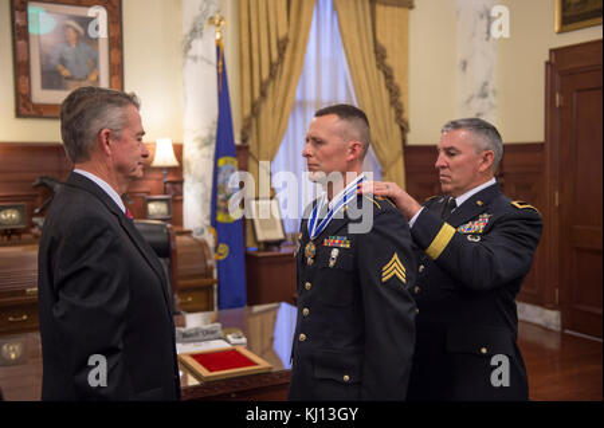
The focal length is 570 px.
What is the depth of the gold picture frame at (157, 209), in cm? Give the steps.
Edge pixels: (145, 207), (171, 207)
Actual size ≈ 24.5 cm
Size in the image = 171 - 145 = 26 px
Depth = focal length × actual size / size in the image = 570 × 24.5 / 26 = 537.1 cm
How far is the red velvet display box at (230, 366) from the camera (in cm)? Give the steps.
Edge pixels: (184, 369), (262, 358)
Actual size ≈ 32.8 cm
Size in the image = √((262 - 184)² + (369 - 358)²) = 79 px
Depth = focal length × actual size / size in the image = 570 × 32.8 / 79 = 236.7 cm
